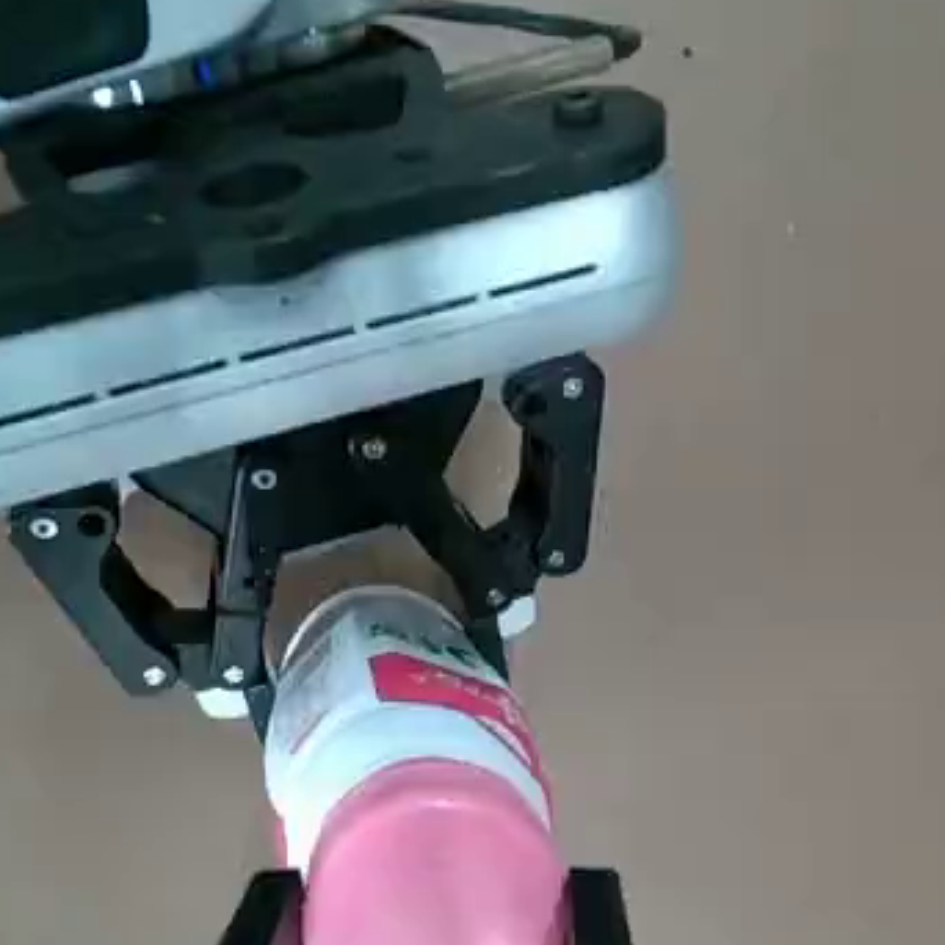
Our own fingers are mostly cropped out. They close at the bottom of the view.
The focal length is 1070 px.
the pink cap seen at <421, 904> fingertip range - 1.3 cm
